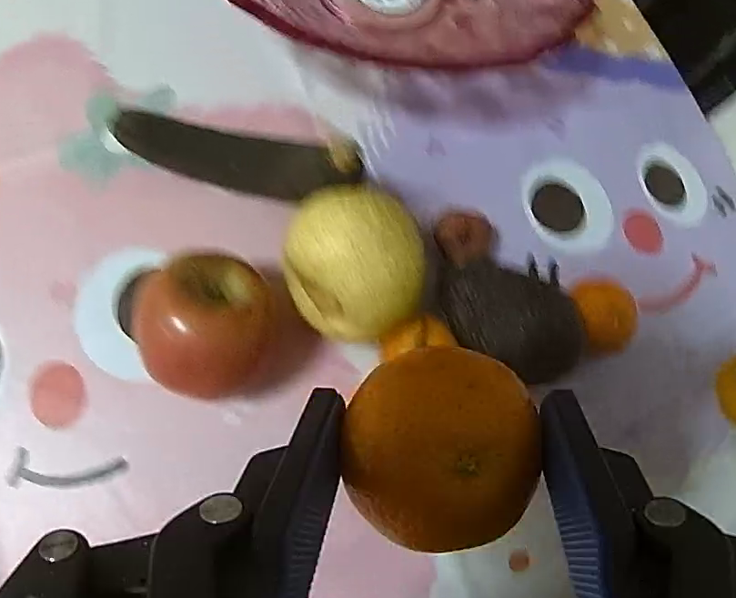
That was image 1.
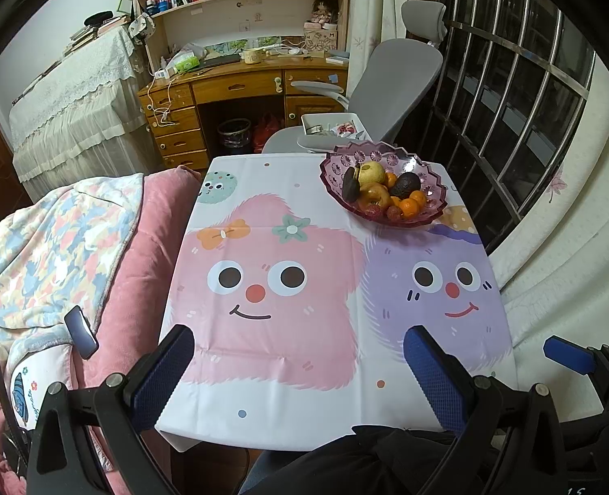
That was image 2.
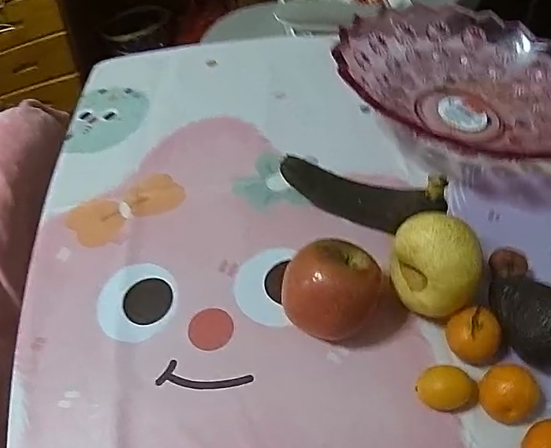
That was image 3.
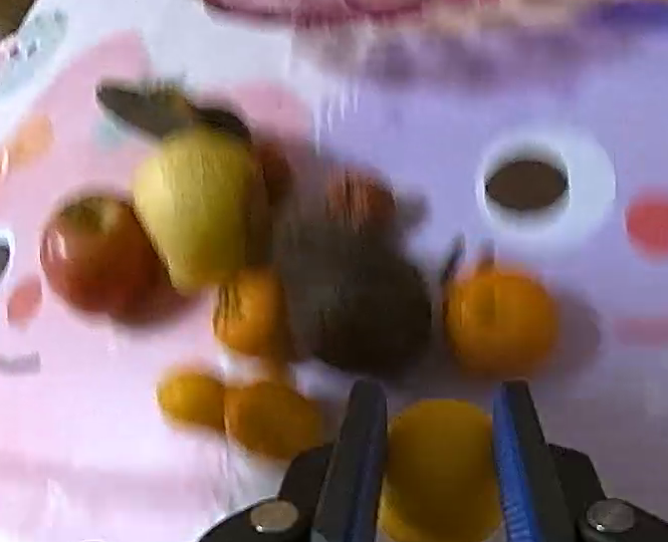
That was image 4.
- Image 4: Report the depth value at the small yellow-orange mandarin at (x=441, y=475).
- About 4.7 inches.
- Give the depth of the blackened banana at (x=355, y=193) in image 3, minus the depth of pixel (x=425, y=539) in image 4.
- 10.2 inches.
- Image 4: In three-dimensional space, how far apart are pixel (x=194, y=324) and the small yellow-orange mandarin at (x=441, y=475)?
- About 8.4 inches.
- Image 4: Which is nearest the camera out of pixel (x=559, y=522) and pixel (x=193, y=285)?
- Pixel (x=559, y=522).
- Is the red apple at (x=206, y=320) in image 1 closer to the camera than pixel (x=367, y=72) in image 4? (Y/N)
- Y.
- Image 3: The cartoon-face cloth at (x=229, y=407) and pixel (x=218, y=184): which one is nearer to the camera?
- The cartoon-face cloth at (x=229, y=407).
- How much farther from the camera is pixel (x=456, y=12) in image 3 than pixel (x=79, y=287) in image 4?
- 9.0 inches.
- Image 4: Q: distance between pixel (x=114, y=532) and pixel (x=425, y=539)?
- About 8.3 inches.
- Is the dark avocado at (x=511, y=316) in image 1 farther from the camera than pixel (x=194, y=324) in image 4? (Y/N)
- N.
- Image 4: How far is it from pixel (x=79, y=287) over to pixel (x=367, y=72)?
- About 8.0 inches.
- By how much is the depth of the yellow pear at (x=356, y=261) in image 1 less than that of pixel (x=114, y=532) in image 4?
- 1.8 inches.
